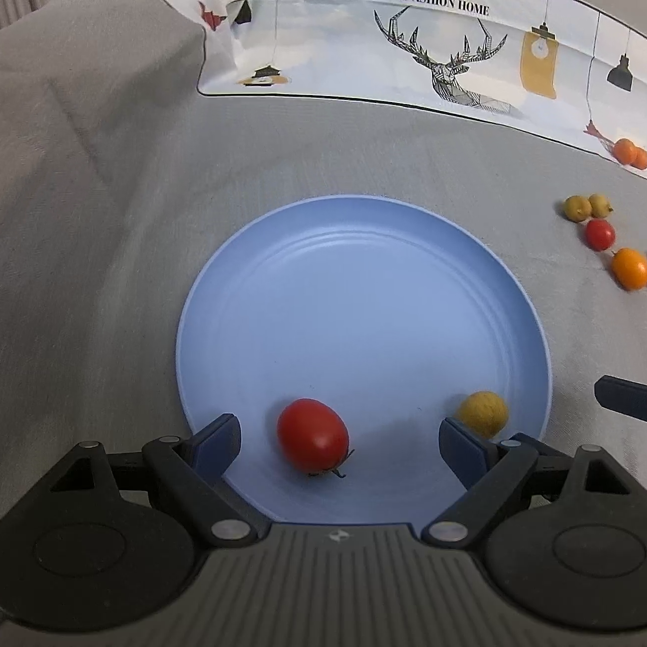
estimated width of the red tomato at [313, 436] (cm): 3.2
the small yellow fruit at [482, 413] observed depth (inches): 6.7
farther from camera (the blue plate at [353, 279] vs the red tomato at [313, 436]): blue plate
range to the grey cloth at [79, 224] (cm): 16.0
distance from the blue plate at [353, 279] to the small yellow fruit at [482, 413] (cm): 10.4
